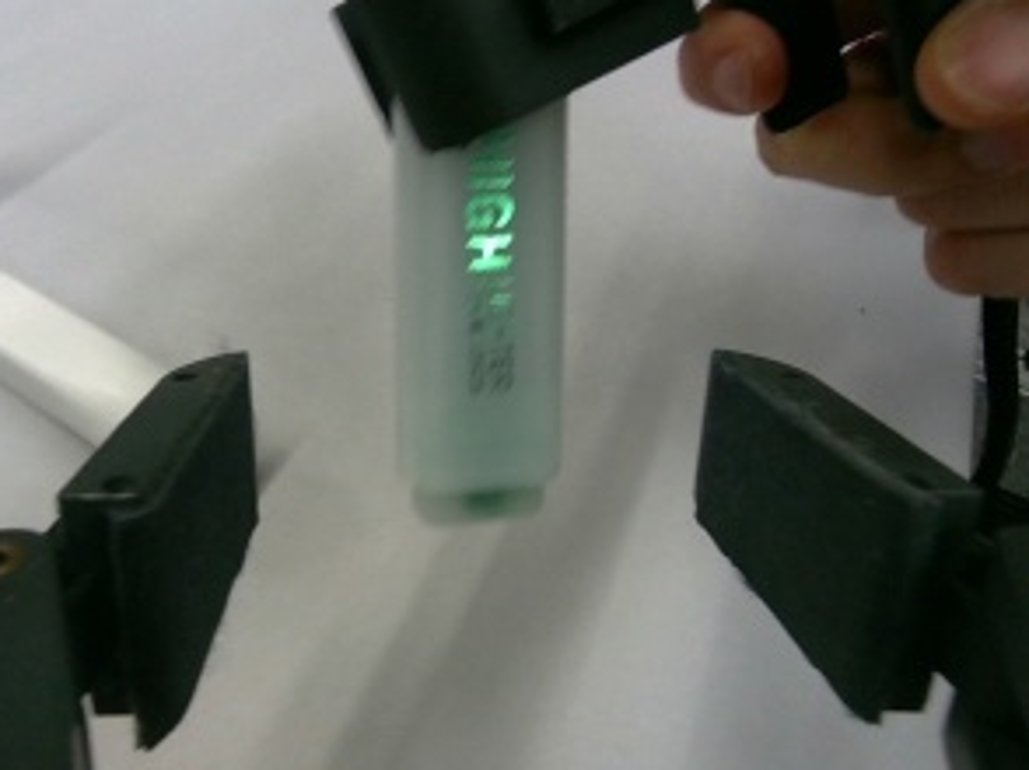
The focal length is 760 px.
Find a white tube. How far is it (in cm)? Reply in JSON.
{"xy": [477, 253], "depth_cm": 10.6}
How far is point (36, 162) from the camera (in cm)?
25.4
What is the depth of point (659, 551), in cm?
17.2
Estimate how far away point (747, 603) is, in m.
0.165
